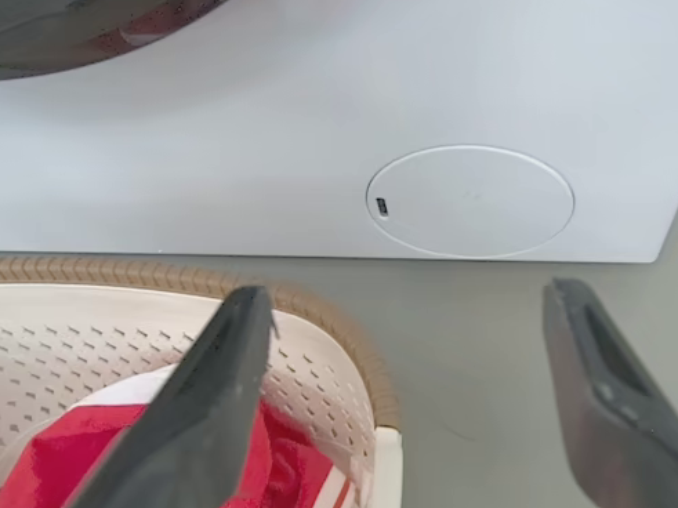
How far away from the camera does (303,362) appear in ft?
1.011

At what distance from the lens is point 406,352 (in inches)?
16.18

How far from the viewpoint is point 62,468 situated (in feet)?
1.073

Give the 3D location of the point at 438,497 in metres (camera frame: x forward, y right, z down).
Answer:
(0.374, 0.054, 0.130)

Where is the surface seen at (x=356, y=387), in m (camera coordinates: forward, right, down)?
(0.283, 0.008, 0.054)

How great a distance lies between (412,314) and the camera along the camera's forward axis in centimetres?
42.1

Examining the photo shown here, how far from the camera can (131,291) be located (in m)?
0.317

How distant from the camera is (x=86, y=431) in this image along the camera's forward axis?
329mm

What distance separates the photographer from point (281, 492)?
33.8cm

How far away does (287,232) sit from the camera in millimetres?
381

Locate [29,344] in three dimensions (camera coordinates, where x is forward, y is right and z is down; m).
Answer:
(0.360, -0.156, 0.045)

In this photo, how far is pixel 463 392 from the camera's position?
0.397 m
